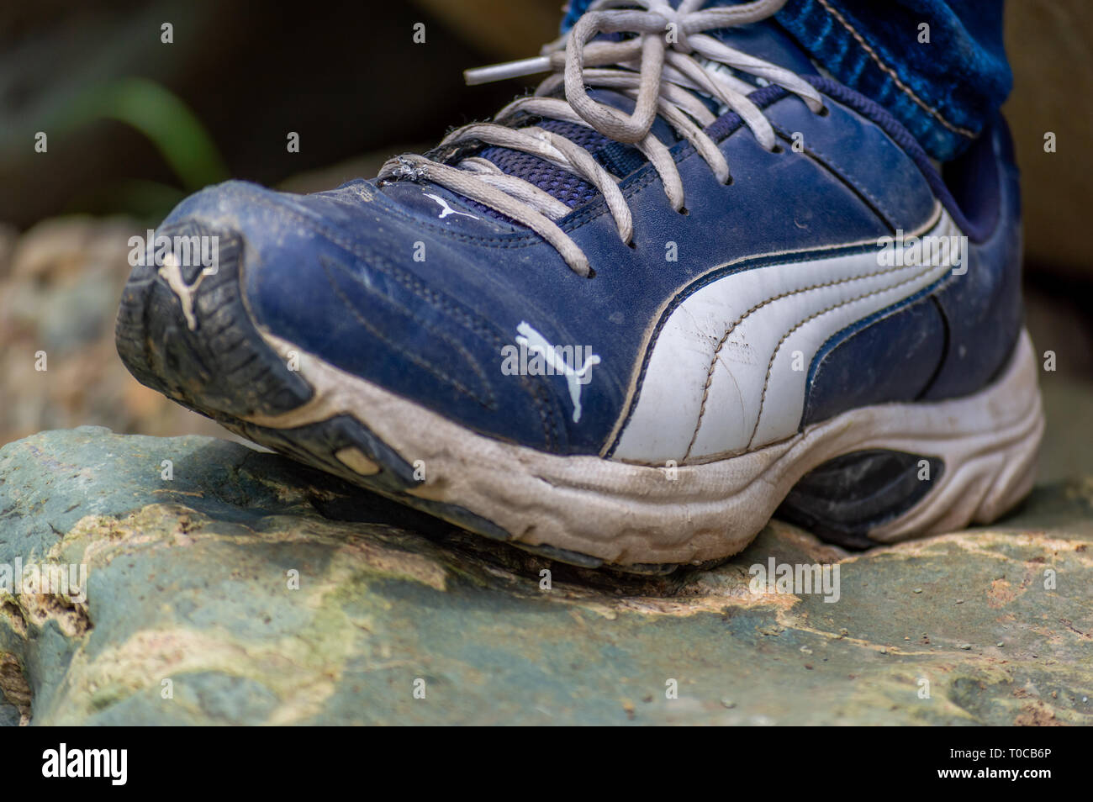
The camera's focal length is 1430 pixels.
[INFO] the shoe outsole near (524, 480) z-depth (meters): 0.383
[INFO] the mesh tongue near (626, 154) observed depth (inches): 17.2
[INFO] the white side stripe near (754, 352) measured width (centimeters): 4.7
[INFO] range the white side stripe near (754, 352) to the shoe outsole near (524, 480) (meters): 0.087
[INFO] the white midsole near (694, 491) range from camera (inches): 16.2
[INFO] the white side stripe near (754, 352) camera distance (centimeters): 42.4
